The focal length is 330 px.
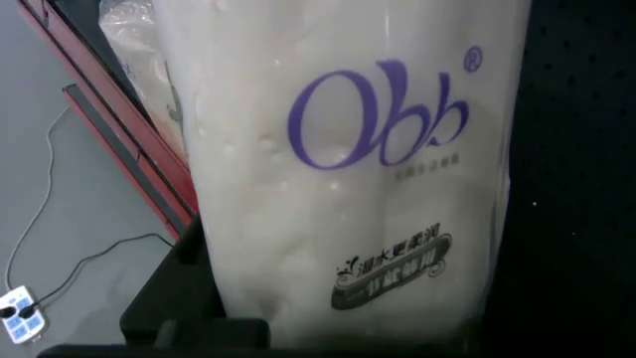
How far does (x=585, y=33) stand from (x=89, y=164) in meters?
1.61

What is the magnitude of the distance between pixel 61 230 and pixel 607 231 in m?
1.55

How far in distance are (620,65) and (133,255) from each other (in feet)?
4.42

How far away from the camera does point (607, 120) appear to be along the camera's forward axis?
0.952 ft

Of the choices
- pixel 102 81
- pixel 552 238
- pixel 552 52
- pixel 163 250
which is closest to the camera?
pixel 552 52

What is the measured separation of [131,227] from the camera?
1.23 m

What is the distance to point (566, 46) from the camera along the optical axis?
290mm

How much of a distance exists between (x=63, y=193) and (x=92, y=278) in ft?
1.29

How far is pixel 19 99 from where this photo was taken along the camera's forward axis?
1.55m

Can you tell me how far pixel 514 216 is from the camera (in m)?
0.40

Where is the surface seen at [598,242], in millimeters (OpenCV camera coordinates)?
(300, 67, 345)

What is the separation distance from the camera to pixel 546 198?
36.7 cm

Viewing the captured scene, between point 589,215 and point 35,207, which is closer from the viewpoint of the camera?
point 589,215

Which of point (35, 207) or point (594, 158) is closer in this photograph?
point (594, 158)

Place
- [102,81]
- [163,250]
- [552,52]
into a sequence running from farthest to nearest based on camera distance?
[163,250], [102,81], [552,52]

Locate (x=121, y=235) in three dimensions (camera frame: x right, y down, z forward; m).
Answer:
(-0.718, 0.211, 1.220)

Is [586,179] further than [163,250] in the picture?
No

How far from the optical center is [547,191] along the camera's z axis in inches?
14.28

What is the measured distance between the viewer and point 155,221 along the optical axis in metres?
1.25

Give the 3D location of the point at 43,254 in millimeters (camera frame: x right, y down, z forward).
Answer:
(-988, 275, 1195)

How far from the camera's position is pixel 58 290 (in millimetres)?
1148

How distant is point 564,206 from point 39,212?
162.0 centimetres

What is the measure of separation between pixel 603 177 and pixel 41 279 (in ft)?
5.05
